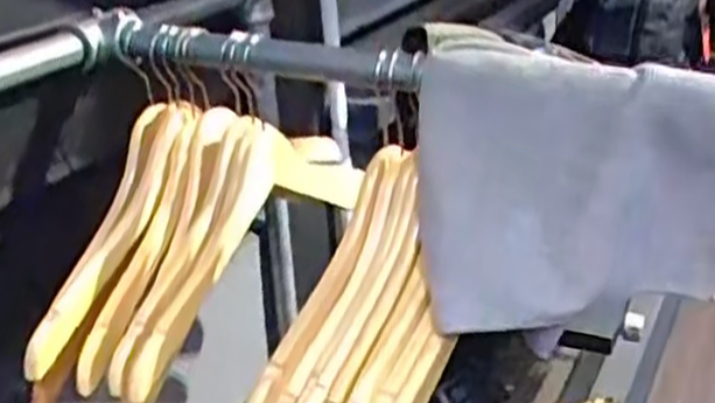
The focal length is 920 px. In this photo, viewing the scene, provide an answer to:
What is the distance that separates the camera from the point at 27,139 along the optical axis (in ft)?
2.742

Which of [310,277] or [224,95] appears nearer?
[224,95]

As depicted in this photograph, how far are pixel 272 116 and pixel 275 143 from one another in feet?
1.007

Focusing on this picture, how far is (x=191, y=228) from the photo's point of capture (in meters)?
0.794

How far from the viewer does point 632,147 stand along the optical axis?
0.616 m

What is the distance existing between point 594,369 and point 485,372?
0.283 meters

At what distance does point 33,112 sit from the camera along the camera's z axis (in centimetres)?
83.1

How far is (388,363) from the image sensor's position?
2.075 ft

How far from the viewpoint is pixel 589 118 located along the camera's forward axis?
614 mm

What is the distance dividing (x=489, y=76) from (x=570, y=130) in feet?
0.262

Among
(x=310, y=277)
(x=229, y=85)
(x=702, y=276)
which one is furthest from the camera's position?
(x=310, y=277)

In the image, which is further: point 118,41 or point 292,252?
point 292,252

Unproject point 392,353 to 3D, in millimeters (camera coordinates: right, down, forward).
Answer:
(24, 105, 635)

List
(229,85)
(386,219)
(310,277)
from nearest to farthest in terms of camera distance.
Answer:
(386,219)
(229,85)
(310,277)

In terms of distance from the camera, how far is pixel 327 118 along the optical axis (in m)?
1.288

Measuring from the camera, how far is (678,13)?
1.846m

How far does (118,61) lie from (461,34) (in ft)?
1.980

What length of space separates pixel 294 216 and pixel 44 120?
383 mm

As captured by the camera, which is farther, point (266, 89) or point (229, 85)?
point (266, 89)

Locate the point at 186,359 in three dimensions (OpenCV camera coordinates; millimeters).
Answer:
(-201, 185, 1081)

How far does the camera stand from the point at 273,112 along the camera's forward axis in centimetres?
112.4

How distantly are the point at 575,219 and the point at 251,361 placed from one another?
725mm

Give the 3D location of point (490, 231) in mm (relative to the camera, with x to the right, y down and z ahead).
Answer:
(97, 22, 666)
